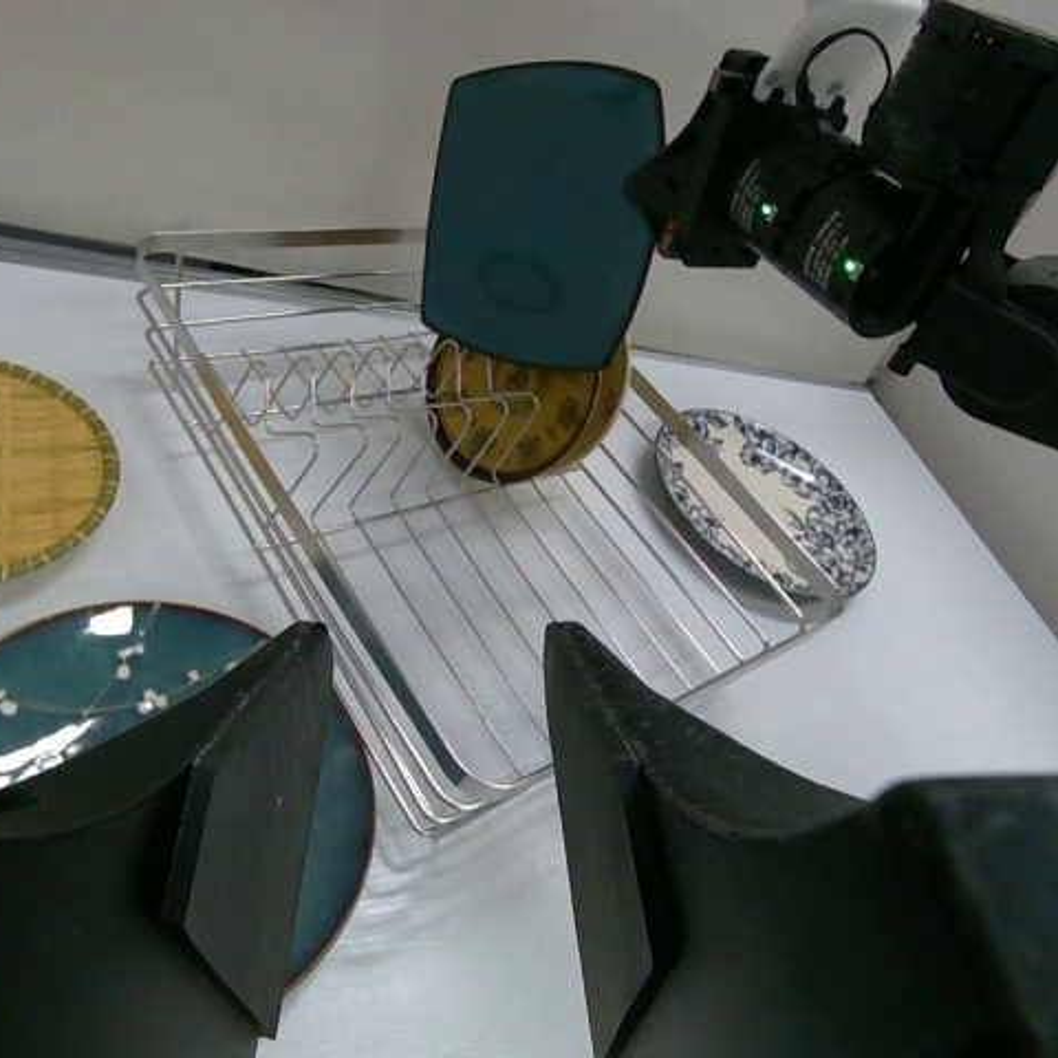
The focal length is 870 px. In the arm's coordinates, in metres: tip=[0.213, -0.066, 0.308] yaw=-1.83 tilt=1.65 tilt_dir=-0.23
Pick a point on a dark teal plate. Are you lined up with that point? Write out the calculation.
Dark teal plate: at (87, 673)
Going straight down, the gripper lands at: (205, 1056)
Error right in the image ≈ -0.093 m
Error up in the image ≈ 0.160 m
Image right, in the arm's axes = (cos(yaw), sin(yaw)) = (cos(-1.83), sin(-1.83)) = (-0.256, -0.967)
Image up, in the arm's axes = (-sin(yaw), cos(yaw)) = (0.967, -0.256)
Move = error right × image right + error up × image up = -0.093 × (-0.256, -0.967) + 0.160 × (0.967, -0.256) = (0.179, 0.049) m
New position = tip + move = (0.213, -0.066) + (0.179, 0.049) = (0.392, -0.017) m
Length of the move = √(0.179² + 0.049²) = 0.186 m
Lined up (within 0.02 m)? 0.186 ≥ 0.02, so no
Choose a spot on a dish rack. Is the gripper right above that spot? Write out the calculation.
Dish rack: at (439, 571)
Going straight down, the gripper lands at: (205, 1056)
Error right in the image ≈ 0.096 m
Error up in the image ≈ 0.297 m
Image right, in the arm's axes = (cos(yaw), sin(yaw)) = (cos(-1.83), sin(-1.83)) = (-0.256, -0.967)
Image up, in the arm's axes = (-sin(yaw), cos(yaw)) = (0.967, -0.256)
Move = error right × image right + error up × image up = 0.096 × (-0.256, -0.967) + 0.297 × (0.967, -0.256) = (0.263, -0.169) m
New position = tip + move = (0.213, -0.066) + (0.263, -0.169) = (0.476, -0.235) m
Length of the move = √(0.263² + (-0.169)²) = 0.313 m
Lined up (within 0.02 m)? 0.313 ≥ 0.02, so no
